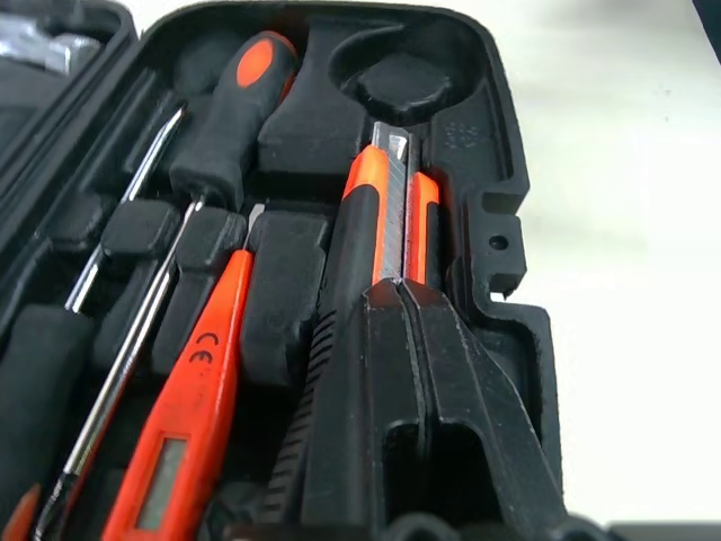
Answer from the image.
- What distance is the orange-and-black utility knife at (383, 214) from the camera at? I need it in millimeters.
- Around 117 mm.
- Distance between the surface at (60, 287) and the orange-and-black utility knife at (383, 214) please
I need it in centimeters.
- Around 9.1 cm.
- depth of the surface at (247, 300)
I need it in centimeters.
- Around 10.8 cm.
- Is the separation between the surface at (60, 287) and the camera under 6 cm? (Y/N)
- N.
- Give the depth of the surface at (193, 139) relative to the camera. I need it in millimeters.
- Around 145 mm.
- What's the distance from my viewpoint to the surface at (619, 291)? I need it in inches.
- Around 5.2 in.
